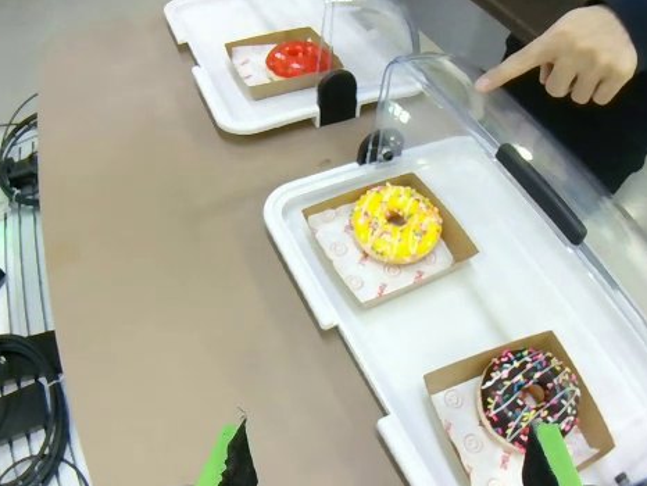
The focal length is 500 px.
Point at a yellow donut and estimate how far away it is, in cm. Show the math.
Location: (397, 224)
Endpoints: (351, 224), (440, 224)
Size in the image = 440 - 351 = 89 px
True size ~ 9.2 cm
Distance from the camera = focal length * true size / size in the image = 500 * 9.2 / 89 = 51.7 cm
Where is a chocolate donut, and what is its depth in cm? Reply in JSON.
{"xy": [526, 383], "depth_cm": 42.5}
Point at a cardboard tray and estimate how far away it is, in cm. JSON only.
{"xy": [276, 88], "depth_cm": 63.6}
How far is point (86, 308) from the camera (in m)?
0.462
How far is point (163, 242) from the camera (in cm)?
51.5
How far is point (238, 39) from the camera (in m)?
0.731
